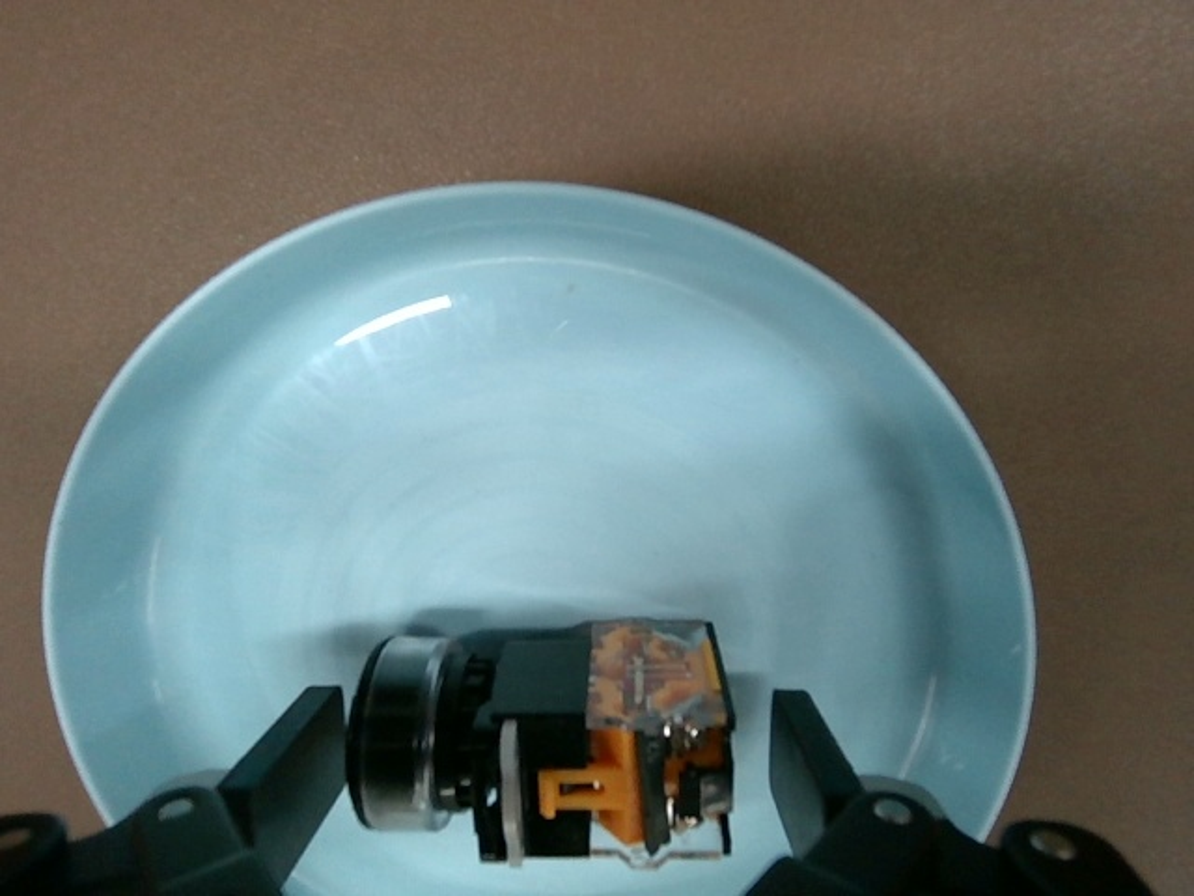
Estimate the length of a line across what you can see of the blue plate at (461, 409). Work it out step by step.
Actual size ≈ 17.2 cm
Opposite edges: (50, 542), (1017, 537)
Size in the image = √((1017 − 50)² + (542 − 537)²) = 967 px
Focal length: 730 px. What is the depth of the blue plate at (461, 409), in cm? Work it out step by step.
Distance from the camera = focal length × actual size / size in the image = 730 × 17.2 / 967 = 13.0 cm
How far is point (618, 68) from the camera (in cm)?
12.5
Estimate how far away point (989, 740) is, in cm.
13.6
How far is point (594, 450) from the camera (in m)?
0.139
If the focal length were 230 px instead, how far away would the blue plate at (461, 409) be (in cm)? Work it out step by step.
Distance from the camera = focal length × actual size / size in the image = 230 × 17.2 / 967 = 4.1 cm
